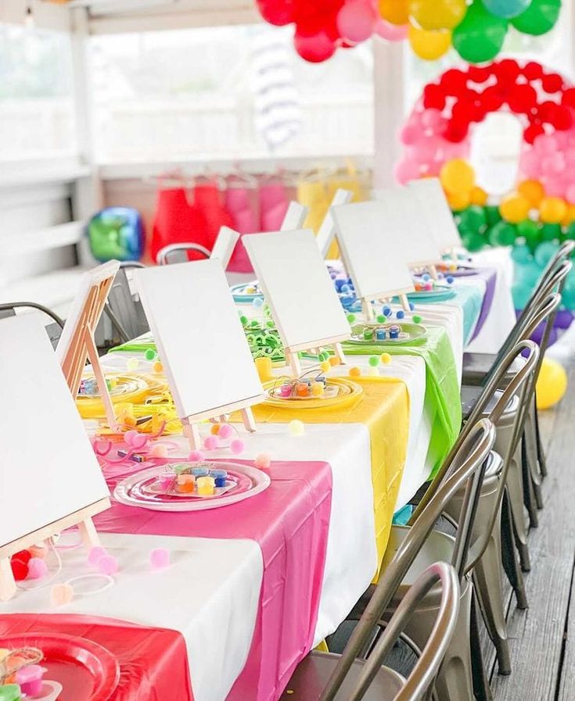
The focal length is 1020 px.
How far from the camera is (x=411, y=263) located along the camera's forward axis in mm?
3705

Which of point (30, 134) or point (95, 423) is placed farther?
point (30, 134)

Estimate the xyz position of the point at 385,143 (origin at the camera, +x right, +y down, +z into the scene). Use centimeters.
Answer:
(61, -130, 641)

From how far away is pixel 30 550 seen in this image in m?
1.42

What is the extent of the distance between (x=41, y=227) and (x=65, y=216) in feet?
1.21

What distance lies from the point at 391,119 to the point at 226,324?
4.61m

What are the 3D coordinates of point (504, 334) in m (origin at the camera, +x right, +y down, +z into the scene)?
(0.96, -0.07, 4.53)

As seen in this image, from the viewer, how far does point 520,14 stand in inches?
191

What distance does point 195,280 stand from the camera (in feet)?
6.72

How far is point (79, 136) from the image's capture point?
7.20 m

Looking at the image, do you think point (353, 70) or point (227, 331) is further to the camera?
point (353, 70)

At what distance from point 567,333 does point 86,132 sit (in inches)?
141

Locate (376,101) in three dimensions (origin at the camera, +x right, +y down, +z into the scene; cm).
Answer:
(56, -157, 641)

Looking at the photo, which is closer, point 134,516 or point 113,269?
point 134,516

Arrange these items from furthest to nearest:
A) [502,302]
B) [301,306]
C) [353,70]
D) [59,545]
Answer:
[353,70]
[502,302]
[301,306]
[59,545]

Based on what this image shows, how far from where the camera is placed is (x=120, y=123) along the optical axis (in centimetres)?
729

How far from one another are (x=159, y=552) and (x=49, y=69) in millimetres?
6150

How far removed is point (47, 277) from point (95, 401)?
4.71 meters

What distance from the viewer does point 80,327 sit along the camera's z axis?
192cm

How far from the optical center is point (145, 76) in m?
7.20

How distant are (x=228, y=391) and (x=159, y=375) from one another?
0.58 meters

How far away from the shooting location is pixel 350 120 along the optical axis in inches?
266

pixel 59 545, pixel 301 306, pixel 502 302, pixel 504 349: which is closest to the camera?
pixel 59 545
